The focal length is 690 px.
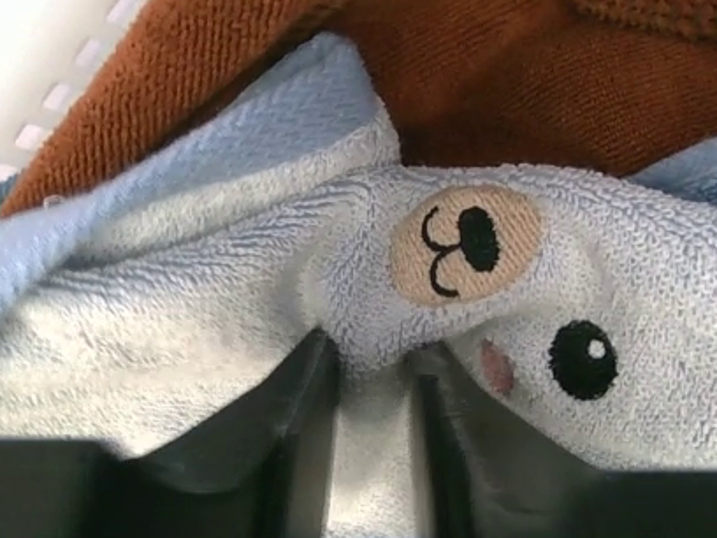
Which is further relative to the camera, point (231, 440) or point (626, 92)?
point (626, 92)

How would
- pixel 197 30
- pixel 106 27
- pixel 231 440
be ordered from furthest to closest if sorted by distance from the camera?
pixel 106 27, pixel 197 30, pixel 231 440

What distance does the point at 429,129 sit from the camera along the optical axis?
14.2 centimetres

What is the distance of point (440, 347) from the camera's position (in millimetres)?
128

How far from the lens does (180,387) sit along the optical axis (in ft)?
0.425

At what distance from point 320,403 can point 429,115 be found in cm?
6.8

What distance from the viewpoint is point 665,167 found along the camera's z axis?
0.117 m

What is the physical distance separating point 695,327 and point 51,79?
4.67 inches

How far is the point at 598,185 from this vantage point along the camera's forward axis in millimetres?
110

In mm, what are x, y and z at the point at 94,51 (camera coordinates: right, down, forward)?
(-48, -40, 127)

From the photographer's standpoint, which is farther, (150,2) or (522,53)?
(522,53)

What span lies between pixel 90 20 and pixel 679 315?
112mm

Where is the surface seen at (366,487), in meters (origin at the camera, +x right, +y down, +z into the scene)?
(0.002, 0.042, 0.134)

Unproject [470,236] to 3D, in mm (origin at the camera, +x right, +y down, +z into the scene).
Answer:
(19, -5, 115)

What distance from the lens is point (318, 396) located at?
0.334 ft

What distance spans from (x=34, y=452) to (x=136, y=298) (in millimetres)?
84

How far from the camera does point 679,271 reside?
0.103 meters

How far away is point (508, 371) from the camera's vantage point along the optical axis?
0.121 meters

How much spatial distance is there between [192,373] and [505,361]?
0.186 feet

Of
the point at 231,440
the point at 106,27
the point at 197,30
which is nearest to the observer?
the point at 231,440

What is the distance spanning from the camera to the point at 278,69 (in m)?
0.110

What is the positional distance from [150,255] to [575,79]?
8.5 cm
